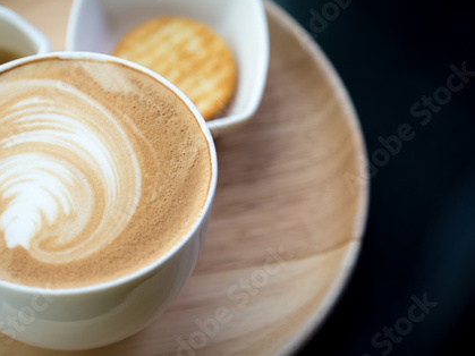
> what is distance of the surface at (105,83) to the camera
Depth: 30.2 cm.
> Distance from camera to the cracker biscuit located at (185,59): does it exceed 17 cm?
Yes.
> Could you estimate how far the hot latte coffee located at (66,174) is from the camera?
Maybe 28.8 cm.
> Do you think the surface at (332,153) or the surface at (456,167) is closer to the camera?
It looks like the surface at (332,153) is nearer.
